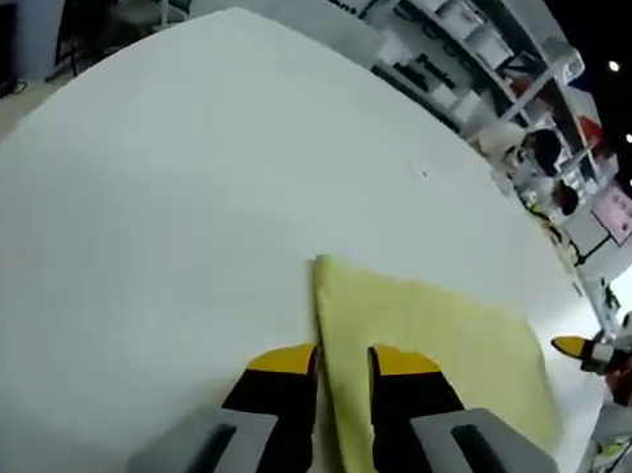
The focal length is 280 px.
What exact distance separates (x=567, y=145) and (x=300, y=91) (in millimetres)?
3648

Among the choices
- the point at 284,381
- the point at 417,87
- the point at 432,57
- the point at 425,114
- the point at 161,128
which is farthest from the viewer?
the point at 432,57

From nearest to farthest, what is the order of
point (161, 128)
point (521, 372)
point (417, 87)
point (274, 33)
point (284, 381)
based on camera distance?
1. point (284, 381)
2. point (161, 128)
3. point (521, 372)
4. point (274, 33)
5. point (417, 87)

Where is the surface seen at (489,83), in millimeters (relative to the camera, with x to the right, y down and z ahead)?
(1841, -1660, 2194)

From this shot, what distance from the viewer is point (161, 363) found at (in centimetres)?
10.6

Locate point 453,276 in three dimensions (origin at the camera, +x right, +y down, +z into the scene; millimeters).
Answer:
(153, 46, 280)

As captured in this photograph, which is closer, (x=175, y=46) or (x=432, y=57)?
(x=175, y=46)

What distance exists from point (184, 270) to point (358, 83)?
0.627 metres

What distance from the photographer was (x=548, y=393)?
0.240 metres

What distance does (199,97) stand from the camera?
23.8 centimetres

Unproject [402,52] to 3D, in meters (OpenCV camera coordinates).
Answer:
(0.660, -1.473, 1.760)

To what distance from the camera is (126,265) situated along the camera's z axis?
12.2 centimetres

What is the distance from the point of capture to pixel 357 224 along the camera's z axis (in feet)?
0.807

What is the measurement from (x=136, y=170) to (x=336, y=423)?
19.8cm

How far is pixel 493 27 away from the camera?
1.706 metres

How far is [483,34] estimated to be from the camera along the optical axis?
1.355 m

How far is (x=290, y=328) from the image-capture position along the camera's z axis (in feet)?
0.503

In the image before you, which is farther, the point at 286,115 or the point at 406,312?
the point at 286,115

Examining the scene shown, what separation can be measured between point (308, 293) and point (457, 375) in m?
0.144

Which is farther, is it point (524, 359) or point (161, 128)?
point (524, 359)

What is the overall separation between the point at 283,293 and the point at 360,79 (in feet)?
2.179

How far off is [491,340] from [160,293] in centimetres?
30.5

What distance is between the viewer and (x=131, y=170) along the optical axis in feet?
0.506
